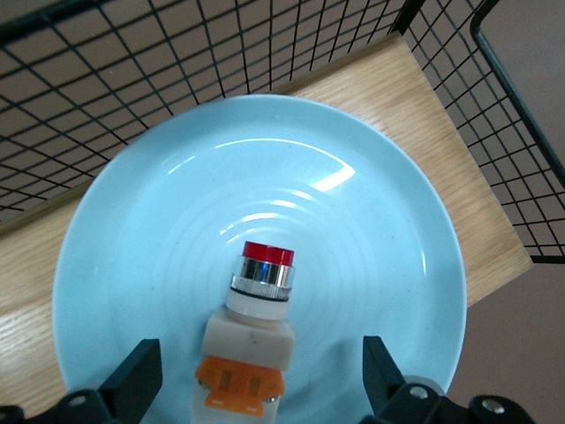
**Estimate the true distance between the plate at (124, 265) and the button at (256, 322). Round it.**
3 in

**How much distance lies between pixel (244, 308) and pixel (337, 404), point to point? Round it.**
3 in

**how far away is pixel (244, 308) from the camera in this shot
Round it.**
6 in

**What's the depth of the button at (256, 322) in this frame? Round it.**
6 in

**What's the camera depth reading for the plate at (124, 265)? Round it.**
7 in

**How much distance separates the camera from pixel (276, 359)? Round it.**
6 in

